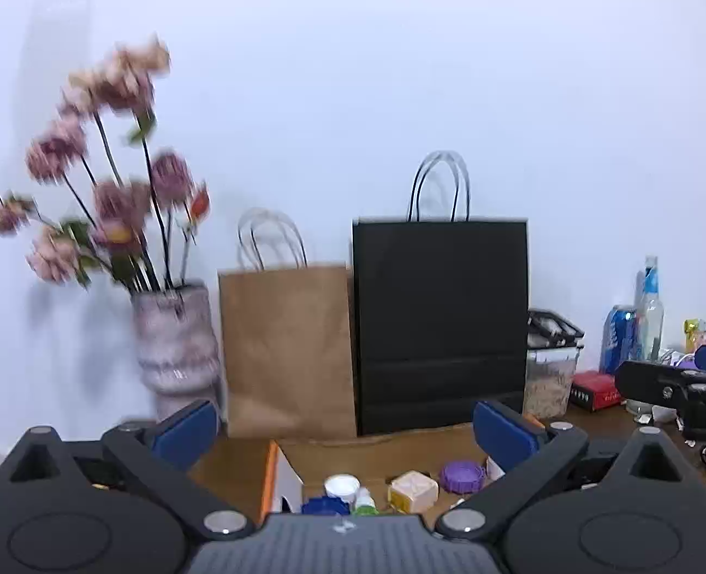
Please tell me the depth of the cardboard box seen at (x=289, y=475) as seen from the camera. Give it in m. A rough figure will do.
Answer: 0.43
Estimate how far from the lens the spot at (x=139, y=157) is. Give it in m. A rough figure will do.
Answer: 0.61
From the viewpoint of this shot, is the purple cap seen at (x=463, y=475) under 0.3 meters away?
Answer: Nope.
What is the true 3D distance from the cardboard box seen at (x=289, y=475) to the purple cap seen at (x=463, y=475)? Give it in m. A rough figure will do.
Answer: 0.21
